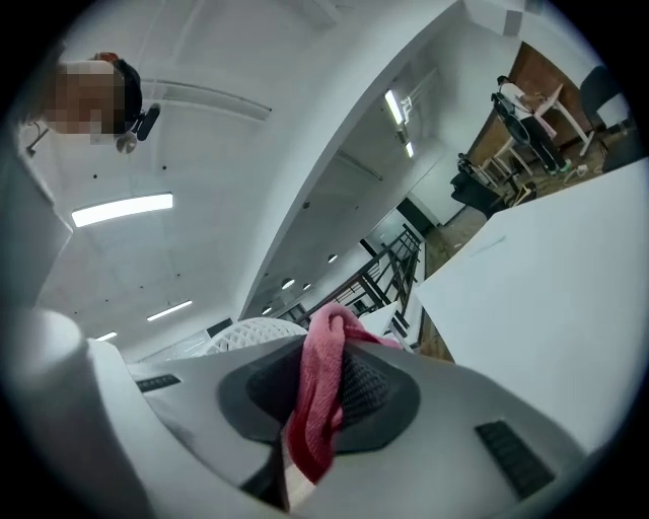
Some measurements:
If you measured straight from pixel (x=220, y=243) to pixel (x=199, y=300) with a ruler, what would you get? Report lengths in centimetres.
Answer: 218.1
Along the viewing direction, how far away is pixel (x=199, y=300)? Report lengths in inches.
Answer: 151.4
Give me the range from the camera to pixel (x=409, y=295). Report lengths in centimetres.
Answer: 220.2
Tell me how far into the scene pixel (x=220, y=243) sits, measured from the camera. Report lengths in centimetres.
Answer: 332.8
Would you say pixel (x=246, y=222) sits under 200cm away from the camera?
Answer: No
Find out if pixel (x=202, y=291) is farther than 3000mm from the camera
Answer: Yes
